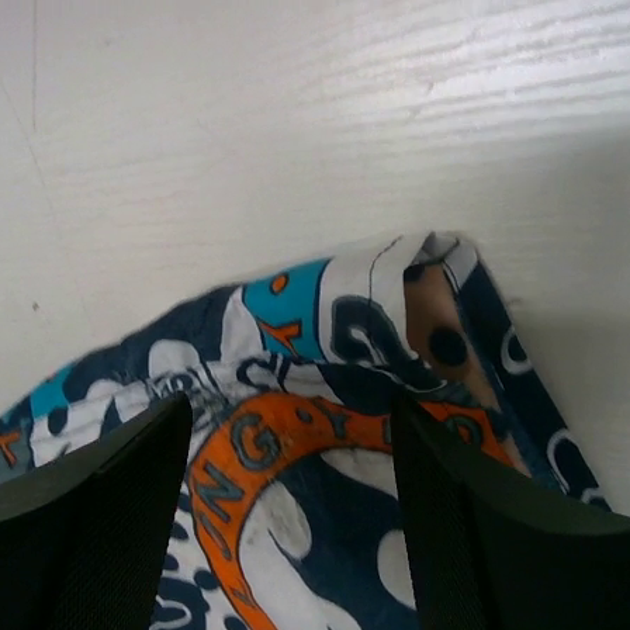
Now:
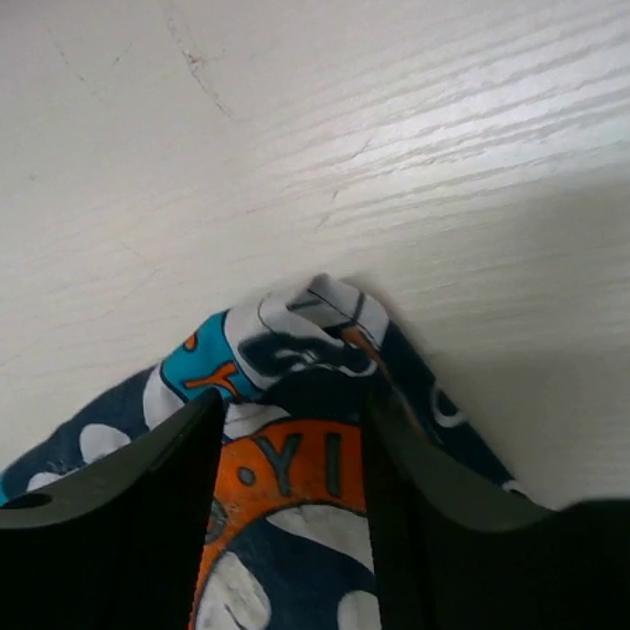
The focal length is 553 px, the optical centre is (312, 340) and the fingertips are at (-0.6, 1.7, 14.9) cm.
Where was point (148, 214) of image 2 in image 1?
[229, 91]
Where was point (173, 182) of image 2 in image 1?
[260, 58]
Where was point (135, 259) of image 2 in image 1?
[211, 138]
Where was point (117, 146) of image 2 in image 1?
[203, 14]
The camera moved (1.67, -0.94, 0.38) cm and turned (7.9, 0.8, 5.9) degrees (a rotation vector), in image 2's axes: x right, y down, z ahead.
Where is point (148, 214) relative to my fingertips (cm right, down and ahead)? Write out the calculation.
Match in image 1: (229, 91)
Lens distortion: small
Without the rotation = (229, 91) rotated by (-7.9, -0.8, -5.9) degrees = (205, 187)
Shift in x = 205 - 148 = 57 px
Pixels from centre = 205 - 312 = -107 px
Depth = (focal length * move right - pixels from centre * move ahead) / shift = (553 * 1.67 - (-107) * 0.38) / 57 = (923.51 - (-40.66)) / 57 = 964.17 / 57 = 16.9 cm
Right of the camera = (x - centre x) * depth / focal length = (148 - 312) * 16.9 / 553 = -5.0 cm
Down from the camera = (y - centre y) * depth / focal length = (214 - 340) * 16.9 / 553 = -3.9 cm
From the fingertips = (right, down, depth) - fingertips = (-5.0, -3.9, 16.9) - (-0.6, 1.7, 14.9) = (-4.4, -5.6, 2.0) cm
Would the fingertips close on that exact spot? no
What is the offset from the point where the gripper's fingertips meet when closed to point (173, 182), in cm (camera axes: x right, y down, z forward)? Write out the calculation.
Match in image 1: (260, 58)
Lens distortion: small
Without the rotation = (260, 58) rotated by (-7.9, -0.8, -5.9) degrees = (232, 154)
Shift in x = 232 - 173 = 59 px
Pixels from centre = 232 - 312 = -80 px
Depth = (focal length * move right - pixels from centre * move ahead) / shift = (553 * 1.67 - (-80) * 0.38) / 59 = (923.51 - (-30.4)) / 59 = 953.91 / 59 = 16.2 cm
Right of the camera = (x - centre x) * depth / focal length = (173 - 312) * 16.2 / 553 = -4.1 cm
Down from the camera = (y - centre y) * depth / focal length = (182 - 340) * 16.2 / 553 = -4.6 cm
From the fingertips = (right, down, depth) - fingertips = (-4.1, -4.6, 16.2) - (-0.6, 1.7, 14.9) = (-3.5, -6.3, 1.3) cm
Would the fingertips close on that exact spot? no
